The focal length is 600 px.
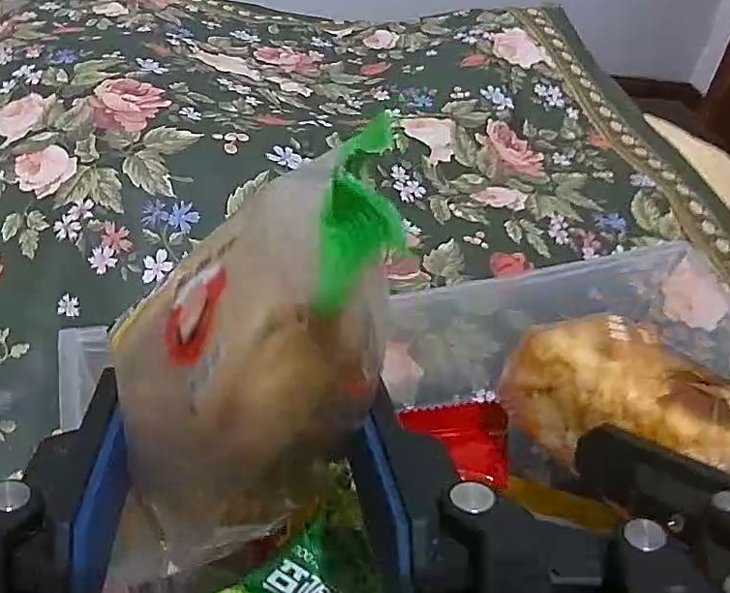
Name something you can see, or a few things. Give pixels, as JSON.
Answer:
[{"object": "green top strip", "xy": [356, 228]}, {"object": "clear plastic bin", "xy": [565, 285]}]

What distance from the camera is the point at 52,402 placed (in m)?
0.199

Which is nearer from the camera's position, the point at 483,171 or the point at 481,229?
the point at 481,229

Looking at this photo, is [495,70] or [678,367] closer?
[678,367]

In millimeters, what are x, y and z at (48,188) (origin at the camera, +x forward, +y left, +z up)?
(251, 149, 50)

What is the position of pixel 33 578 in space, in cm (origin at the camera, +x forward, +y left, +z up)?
(6.2, 4.0, -3.8)

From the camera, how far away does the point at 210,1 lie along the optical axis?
1.744 feet

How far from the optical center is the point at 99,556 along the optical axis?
75 mm

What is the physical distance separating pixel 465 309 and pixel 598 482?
7.8 cm

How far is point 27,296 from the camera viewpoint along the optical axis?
21.7cm

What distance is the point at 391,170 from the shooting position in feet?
1.111

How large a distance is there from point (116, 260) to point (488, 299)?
0.509ft

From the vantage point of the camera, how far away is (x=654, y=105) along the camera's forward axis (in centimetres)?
184.8

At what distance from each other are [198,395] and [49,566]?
0.035 m

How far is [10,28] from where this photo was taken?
373 mm

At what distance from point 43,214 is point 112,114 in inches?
3.02

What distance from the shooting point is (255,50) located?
467 mm

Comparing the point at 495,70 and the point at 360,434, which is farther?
the point at 495,70
